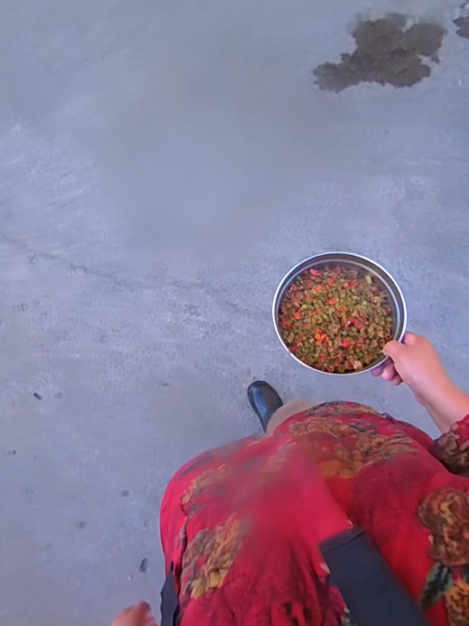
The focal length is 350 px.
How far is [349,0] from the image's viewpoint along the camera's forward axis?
67.67 inches

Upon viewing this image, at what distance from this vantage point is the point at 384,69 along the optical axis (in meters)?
1.643

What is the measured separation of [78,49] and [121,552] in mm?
2324

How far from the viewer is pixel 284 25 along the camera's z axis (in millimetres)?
1690

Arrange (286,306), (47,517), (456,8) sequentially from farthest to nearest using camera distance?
(456,8), (47,517), (286,306)

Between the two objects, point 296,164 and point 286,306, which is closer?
point 286,306

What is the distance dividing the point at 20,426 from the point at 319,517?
1421mm

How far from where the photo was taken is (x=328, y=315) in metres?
0.570

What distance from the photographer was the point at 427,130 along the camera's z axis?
1653 millimetres

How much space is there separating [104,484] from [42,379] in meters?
0.475

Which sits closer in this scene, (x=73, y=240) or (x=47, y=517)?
(x=47, y=517)

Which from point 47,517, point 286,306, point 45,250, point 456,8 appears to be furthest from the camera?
point 456,8

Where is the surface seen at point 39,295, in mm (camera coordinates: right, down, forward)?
(-820, -75, 1467)

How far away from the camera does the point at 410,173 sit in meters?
1.572

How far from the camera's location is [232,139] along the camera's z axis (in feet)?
5.166

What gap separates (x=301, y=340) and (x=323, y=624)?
0.401m

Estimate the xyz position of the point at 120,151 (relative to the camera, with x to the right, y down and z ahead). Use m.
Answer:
(-0.528, -0.746, 1.611)

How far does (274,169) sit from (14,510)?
169.8cm

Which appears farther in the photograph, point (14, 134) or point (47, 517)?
point (14, 134)

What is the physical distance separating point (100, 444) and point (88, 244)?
0.825 meters

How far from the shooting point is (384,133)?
1.654m

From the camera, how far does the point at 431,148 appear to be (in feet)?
5.337

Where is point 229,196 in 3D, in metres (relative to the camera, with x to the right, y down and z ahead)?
(-0.022, -0.509, 1.527)
